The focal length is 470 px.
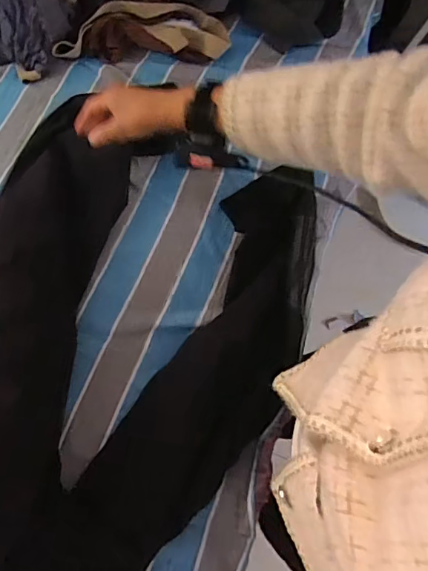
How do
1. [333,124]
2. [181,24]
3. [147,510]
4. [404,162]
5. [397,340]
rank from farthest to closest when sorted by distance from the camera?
[181,24], [147,510], [333,124], [404,162], [397,340]

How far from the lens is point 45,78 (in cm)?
74.0

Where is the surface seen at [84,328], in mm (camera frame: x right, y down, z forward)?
(-193, 60, 672)

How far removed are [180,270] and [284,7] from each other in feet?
1.629

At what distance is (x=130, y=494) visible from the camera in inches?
24.33

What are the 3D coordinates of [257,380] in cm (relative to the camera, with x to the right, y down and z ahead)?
(4.8, 12.3, 68.4)

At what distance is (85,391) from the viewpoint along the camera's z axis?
645mm

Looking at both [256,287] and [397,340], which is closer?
[397,340]

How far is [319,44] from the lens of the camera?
2.734ft

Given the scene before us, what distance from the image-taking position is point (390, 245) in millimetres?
1382

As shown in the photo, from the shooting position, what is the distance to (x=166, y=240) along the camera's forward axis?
28.69 inches

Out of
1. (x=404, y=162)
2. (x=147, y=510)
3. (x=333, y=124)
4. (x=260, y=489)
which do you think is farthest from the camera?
(x=260, y=489)

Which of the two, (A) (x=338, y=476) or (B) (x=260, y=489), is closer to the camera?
(A) (x=338, y=476)

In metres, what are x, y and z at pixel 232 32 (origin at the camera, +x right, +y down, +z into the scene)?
(0.027, -0.442, 0.794)

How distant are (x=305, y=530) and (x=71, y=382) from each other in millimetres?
331

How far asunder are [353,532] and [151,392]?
14.09 inches

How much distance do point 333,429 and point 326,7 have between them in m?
0.747

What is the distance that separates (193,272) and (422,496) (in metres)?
0.495

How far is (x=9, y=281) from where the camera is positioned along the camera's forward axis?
0.616 meters

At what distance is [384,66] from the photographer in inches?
16.63

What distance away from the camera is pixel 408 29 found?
5.373ft

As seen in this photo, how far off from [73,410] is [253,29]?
688 millimetres

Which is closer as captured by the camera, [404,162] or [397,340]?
[397,340]
